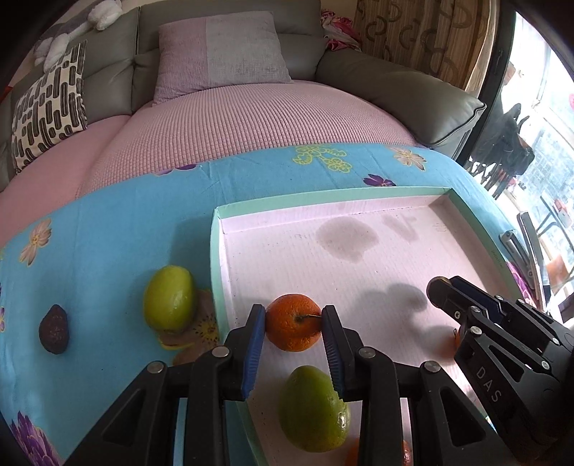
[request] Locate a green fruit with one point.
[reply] (x=169, y=298)
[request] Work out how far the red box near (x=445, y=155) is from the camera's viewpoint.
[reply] No red box visible
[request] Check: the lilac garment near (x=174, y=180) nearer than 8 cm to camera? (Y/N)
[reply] Not in this picture
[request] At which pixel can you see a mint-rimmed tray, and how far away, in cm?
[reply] (x=323, y=201), 19.4 cm
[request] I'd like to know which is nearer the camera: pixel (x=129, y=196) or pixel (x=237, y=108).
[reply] Pixel (x=129, y=196)
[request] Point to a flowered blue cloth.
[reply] (x=118, y=222)
